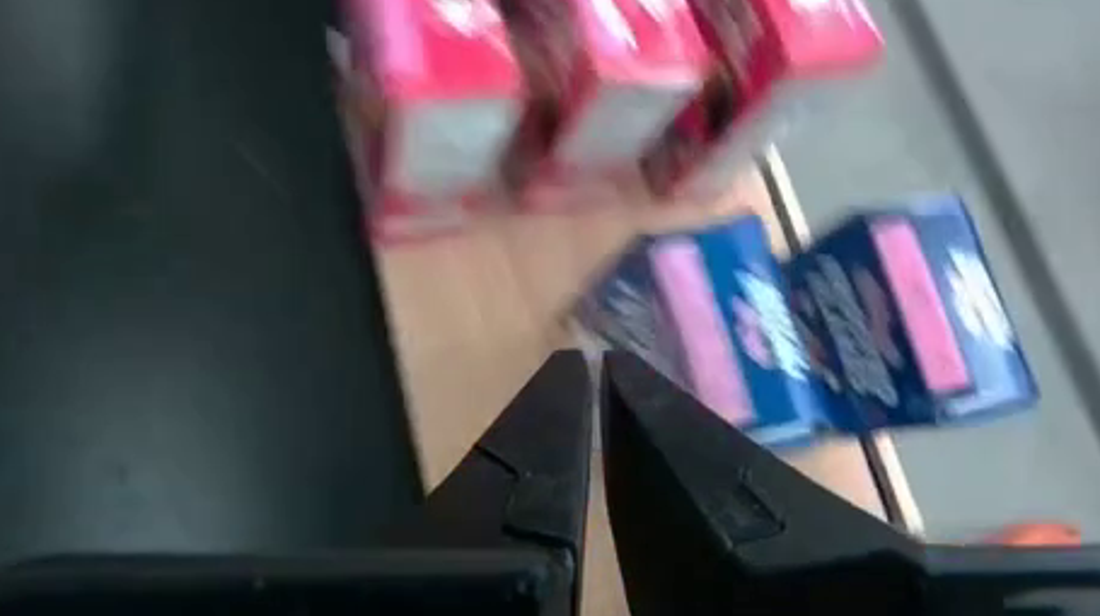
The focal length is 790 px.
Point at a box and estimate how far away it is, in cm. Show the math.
Pixel: (895, 298)
Edge pixels: (863, 214), (943, 422)
Size in pixels = √((943 − 863)² + (422 − 214)²) = 223 px
Real size ≈ 6.9 cm
Depth = focal length × real size / size in pixels = 790 × 6.9 / 223 = 24.4 cm
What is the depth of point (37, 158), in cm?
36.7
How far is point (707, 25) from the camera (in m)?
0.314
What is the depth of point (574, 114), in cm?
27.6
